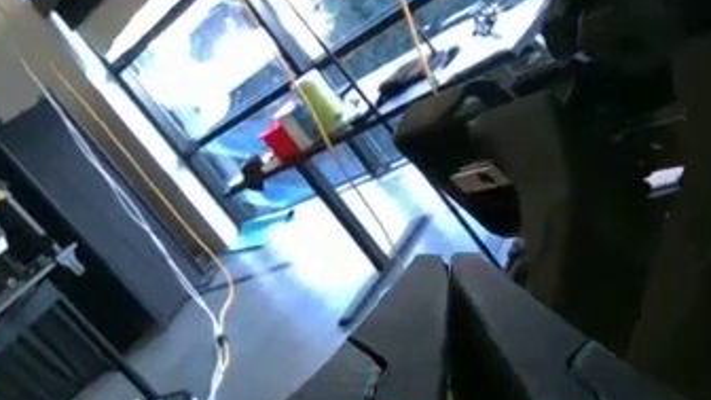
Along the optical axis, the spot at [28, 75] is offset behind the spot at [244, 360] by 0.79 m.
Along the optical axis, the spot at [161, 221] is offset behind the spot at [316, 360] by 1.61 m.
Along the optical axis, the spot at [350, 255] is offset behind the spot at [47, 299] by 0.48 m.
